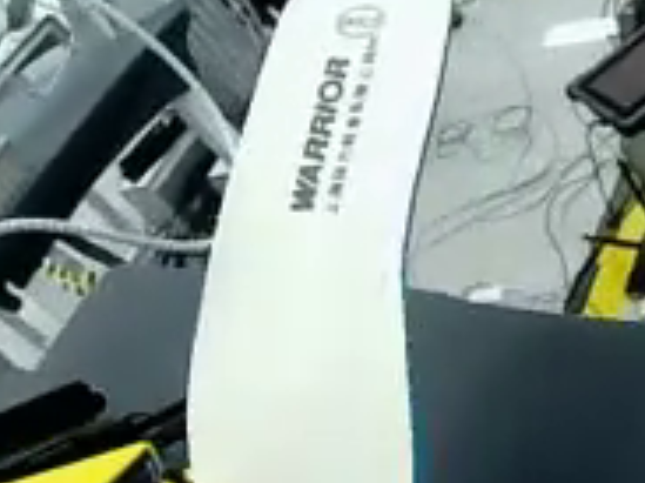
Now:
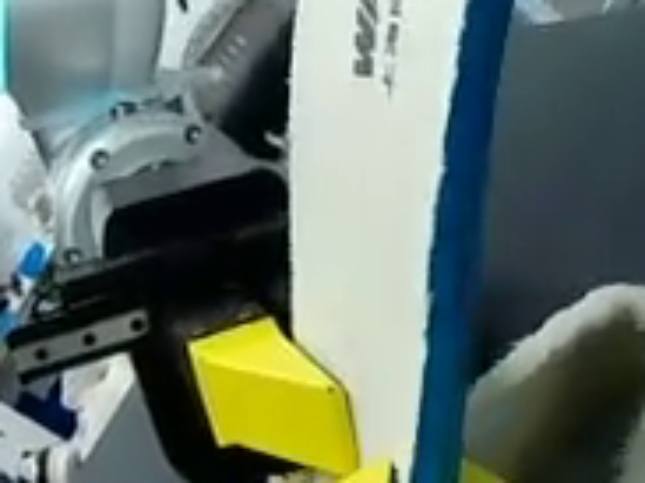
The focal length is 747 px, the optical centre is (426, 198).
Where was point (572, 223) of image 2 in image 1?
hidden
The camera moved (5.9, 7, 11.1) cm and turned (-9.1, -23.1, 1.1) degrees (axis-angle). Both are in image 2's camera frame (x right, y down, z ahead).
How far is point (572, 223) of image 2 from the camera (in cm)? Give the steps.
In image 1: hidden, so can't triangulate
Estimated depth ≈ 26.6 cm
